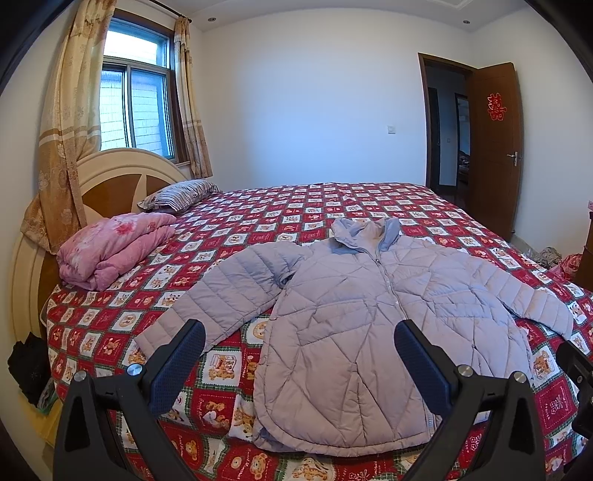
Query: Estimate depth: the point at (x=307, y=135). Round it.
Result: 86 inches.
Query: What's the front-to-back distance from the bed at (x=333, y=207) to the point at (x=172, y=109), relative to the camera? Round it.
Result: 19 inches.
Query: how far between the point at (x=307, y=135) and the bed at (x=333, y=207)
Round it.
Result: 59 inches.
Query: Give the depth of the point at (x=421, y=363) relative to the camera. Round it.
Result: 3 inches.
